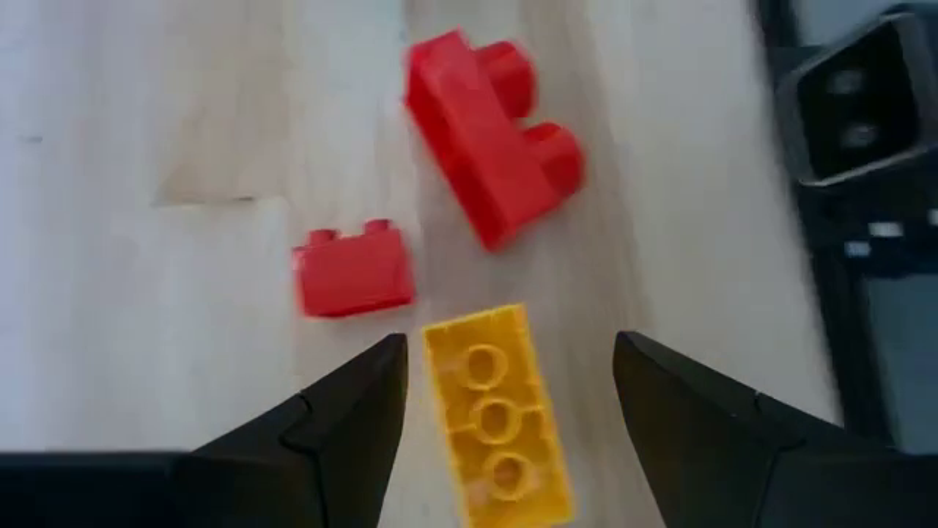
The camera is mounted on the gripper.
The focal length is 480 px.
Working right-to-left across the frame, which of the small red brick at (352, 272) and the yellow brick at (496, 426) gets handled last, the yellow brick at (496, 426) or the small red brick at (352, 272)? The small red brick
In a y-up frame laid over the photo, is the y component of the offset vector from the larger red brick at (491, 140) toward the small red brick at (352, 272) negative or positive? Negative
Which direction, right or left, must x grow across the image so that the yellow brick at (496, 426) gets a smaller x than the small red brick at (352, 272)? Left
